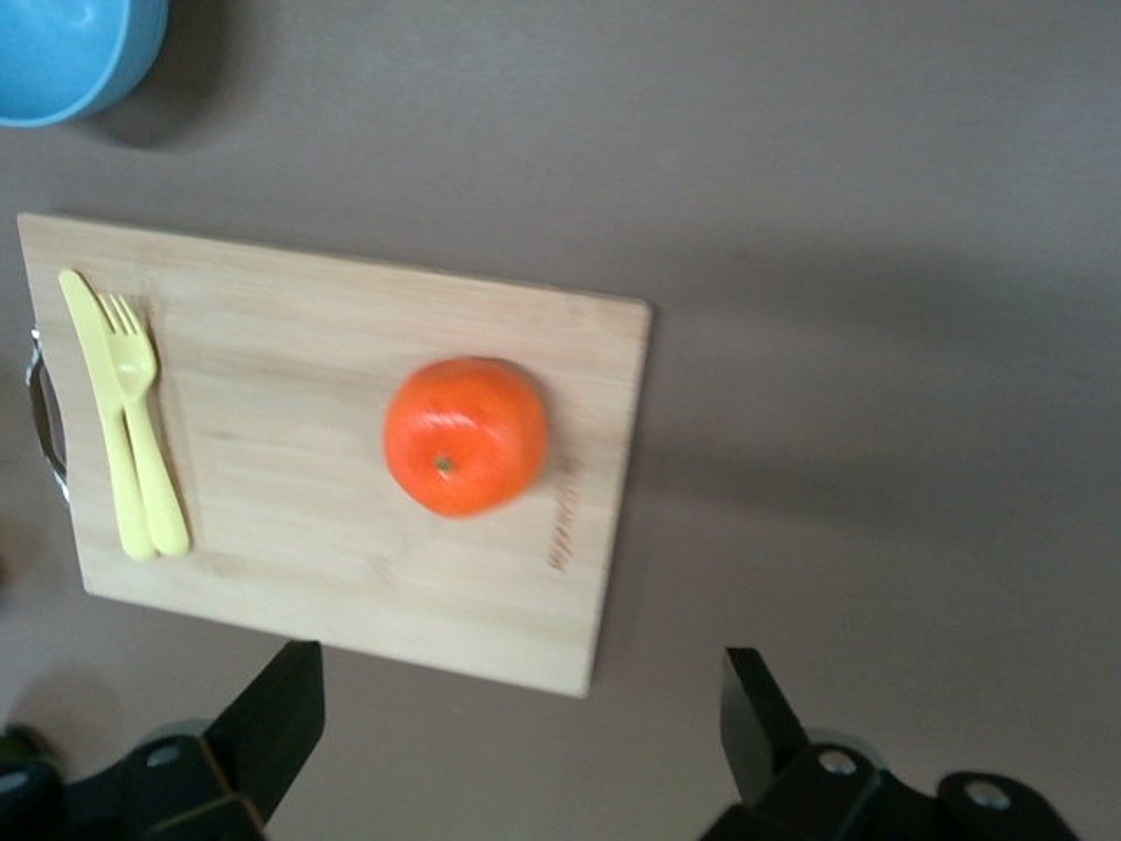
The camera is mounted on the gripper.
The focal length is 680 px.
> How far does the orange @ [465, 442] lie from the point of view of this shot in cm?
Approx. 29.7 cm.
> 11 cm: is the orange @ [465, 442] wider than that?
No.
